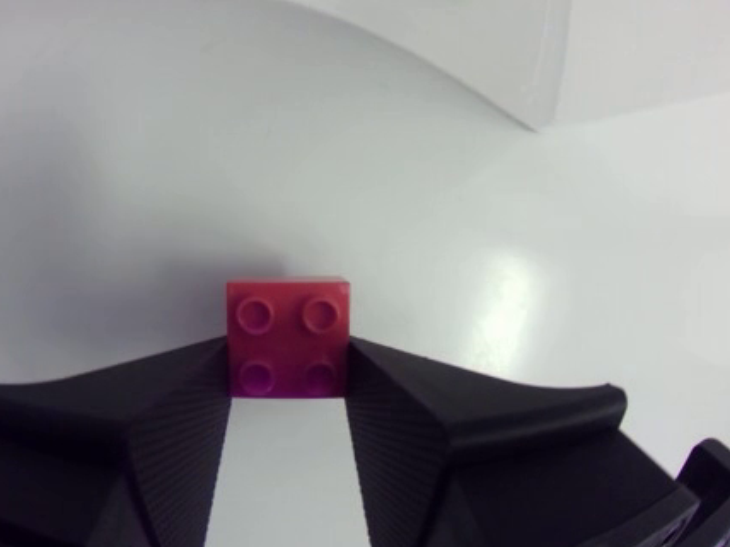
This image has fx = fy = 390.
The distance between the camera and the red duplo brick @ (290,338) comes out to 0.10 metres.
Measured from the camera, the point at (439,346) is 0.15 metres away.
In this image, the depth of the point at (225,188) is roughly 0.13 metres.
Of the point at (398,387) and the point at (514,176), the camera is closer to the point at (398,387).
In this image, the depth of the point at (306,251) is roughly 0.14 metres.
The distance from the camera to the point at (227,483) is 0.14 metres.
The point at (345,181) is at a depth of 0.14 metres.
